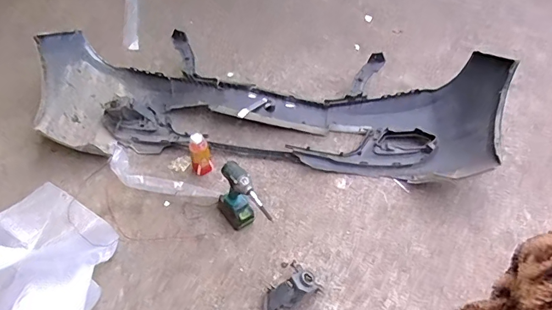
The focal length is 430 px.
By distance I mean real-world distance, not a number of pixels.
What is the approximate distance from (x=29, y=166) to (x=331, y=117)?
1.244 meters

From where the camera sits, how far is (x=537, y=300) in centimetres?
25.5

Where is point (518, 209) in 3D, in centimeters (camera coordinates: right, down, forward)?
(94.3, 21.0, 167.1)

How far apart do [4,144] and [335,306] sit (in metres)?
1.459

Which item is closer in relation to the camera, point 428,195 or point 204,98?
point 428,195

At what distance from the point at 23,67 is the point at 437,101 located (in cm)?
201.6

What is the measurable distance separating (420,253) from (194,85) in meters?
1.155

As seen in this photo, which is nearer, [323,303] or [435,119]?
[323,303]

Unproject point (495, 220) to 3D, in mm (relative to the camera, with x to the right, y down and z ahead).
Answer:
(839, 249, 1644)

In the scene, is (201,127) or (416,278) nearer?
(416,278)

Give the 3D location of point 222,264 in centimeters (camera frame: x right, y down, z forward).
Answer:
(-18.3, 37.8, 148.1)

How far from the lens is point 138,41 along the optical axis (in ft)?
7.130

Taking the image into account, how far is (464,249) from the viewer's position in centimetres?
156.8

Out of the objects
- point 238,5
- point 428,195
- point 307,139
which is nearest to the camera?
point 428,195

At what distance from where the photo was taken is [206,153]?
161.9 cm

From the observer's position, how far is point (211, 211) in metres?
1.596

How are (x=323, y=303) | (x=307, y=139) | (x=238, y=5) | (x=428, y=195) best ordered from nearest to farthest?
(x=323, y=303) → (x=428, y=195) → (x=307, y=139) → (x=238, y=5)

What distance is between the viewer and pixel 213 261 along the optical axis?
4.880 ft

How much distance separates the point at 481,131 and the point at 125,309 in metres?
1.441

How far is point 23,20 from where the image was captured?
2266mm

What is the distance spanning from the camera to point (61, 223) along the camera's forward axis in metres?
1.527

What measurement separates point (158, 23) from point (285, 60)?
685 mm

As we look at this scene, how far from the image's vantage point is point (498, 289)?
35.2cm
